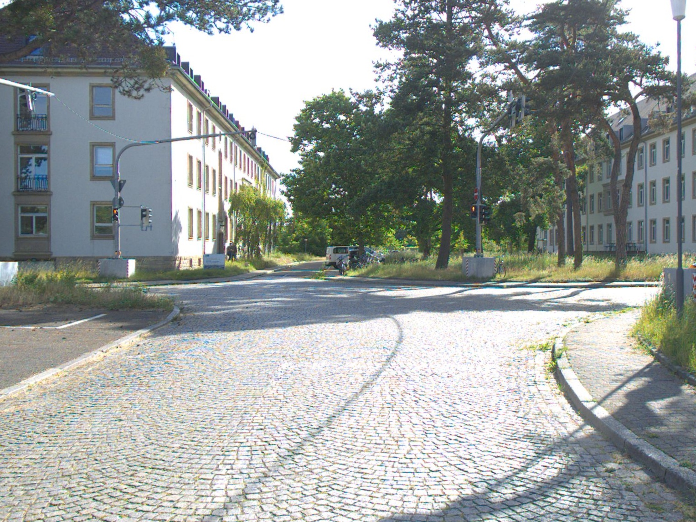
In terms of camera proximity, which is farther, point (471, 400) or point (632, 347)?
point (632, 347)

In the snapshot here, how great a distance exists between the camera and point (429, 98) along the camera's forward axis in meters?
38.9

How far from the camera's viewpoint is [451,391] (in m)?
8.09

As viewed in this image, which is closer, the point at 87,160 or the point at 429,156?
the point at 429,156

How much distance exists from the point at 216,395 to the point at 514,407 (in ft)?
10.4

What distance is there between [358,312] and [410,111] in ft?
75.6

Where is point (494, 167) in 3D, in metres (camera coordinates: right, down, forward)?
(7.43, -4.50, 37.00)

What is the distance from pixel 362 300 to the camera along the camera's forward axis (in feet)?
74.1

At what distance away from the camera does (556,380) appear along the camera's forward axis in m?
9.07

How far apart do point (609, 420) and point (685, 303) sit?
5700 mm

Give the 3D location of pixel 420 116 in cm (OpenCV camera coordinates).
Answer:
(412, -785, 4165)

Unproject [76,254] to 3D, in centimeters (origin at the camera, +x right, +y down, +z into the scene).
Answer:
(-1661, -39, 4612)

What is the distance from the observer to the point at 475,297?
23.3 m

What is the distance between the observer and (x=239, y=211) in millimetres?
66948

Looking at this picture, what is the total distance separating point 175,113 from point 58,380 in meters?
39.4

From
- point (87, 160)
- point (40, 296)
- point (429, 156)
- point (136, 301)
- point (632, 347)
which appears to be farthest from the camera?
point (87, 160)

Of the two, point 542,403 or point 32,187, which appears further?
point 32,187

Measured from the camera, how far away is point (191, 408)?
283 inches

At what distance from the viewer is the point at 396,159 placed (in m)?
41.5

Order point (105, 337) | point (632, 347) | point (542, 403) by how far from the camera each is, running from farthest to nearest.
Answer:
point (105, 337) → point (632, 347) → point (542, 403)

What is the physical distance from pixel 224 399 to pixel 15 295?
1430 cm

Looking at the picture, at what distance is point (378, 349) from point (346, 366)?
1.46m

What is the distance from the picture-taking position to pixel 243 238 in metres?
65.4
